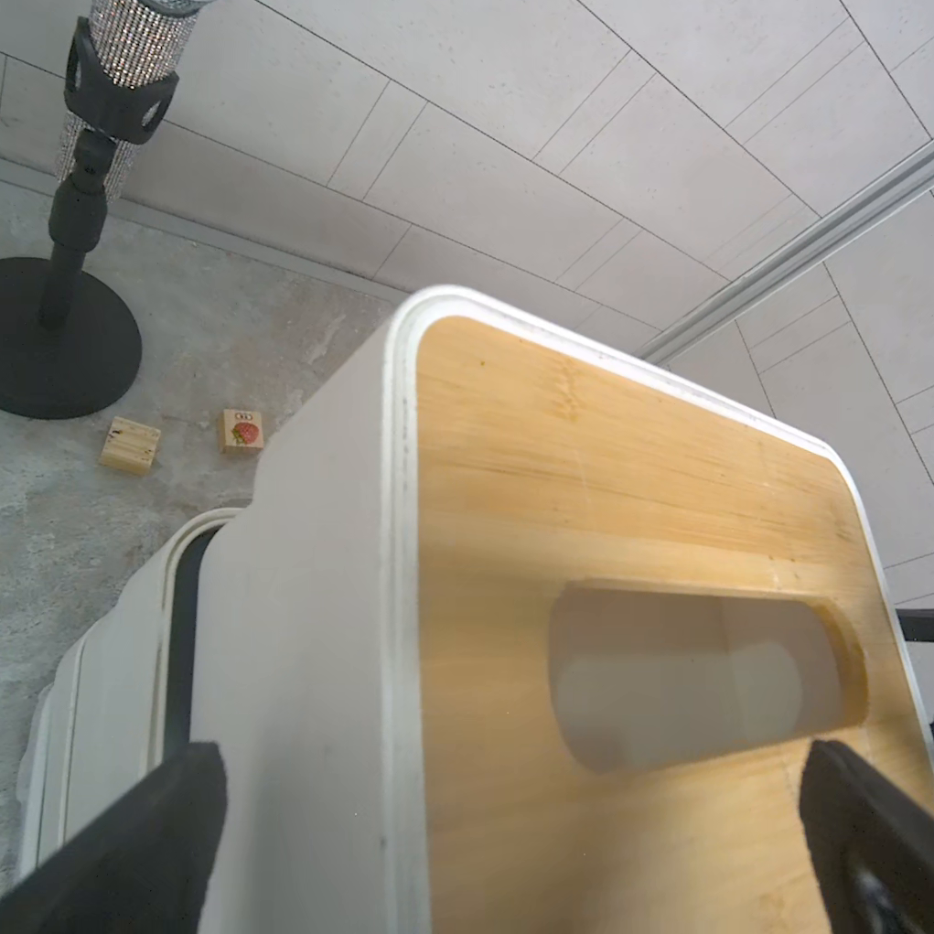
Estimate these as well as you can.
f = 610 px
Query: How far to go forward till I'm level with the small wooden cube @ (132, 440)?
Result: 30 cm in the pointing direction.
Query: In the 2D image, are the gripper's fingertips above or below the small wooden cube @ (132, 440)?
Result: In the 2D image, the gripper's fingertips are below the small wooden cube @ (132, 440).
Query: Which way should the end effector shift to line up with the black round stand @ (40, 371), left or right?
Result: For the black round stand @ (40, 371), it's left.
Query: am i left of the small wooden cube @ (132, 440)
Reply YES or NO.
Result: NO
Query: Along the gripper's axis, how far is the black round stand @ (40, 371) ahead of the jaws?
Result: 31 cm.
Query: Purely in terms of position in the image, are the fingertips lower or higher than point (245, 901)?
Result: The fingertips are higher in the image.
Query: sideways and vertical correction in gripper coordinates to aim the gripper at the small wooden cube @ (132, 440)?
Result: Move the gripper 26 cm to the left and 12 cm down.
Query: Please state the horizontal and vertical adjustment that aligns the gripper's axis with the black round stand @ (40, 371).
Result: The in-plane displacement from the gripper axis to the black round stand @ (40, 371) amounts to 31 cm to the left and 7 cm down.
